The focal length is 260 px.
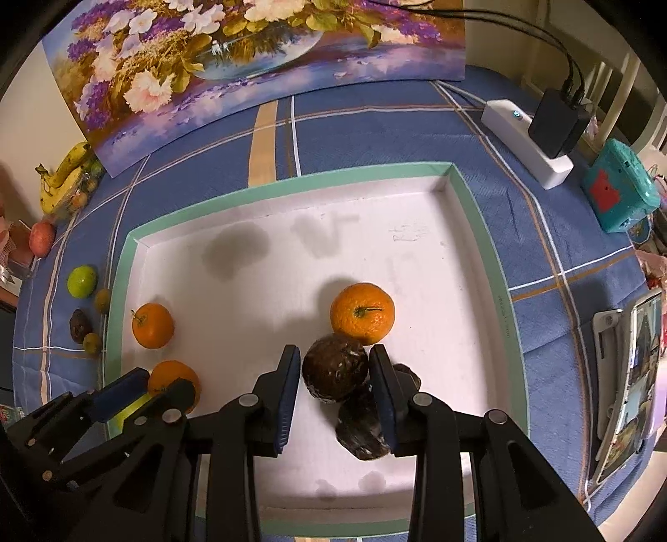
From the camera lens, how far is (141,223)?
220mm

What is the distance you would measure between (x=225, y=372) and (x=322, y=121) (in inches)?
9.80

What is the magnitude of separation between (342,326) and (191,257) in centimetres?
14.5

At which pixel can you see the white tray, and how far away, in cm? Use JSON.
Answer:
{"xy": [467, 200], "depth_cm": 15.1}

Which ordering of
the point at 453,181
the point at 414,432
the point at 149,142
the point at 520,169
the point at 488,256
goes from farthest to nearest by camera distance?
the point at 149,142 > the point at 520,169 > the point at 453,181 > the point at 488,256 > the point at 414,432

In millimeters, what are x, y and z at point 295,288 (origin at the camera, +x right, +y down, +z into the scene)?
(-25, 2, 171)

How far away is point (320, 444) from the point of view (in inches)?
5.33

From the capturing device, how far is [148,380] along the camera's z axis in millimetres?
132

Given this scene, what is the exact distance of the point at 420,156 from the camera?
197 millimetres

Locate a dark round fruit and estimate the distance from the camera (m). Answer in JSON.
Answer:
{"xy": [334, 367], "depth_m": 0.104}

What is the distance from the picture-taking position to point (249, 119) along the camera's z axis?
0.839 ft

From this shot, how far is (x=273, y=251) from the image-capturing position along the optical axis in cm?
18.4

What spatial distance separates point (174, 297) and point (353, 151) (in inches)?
7.77

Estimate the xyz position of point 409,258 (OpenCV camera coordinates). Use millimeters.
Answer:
(52, -19, 168)

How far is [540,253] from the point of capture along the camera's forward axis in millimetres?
154

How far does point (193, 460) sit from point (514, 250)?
0.23 metres

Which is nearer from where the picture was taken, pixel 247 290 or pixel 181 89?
pixel 247 290

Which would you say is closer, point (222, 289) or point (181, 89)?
point (222, 289)

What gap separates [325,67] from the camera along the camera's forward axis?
0.23 m
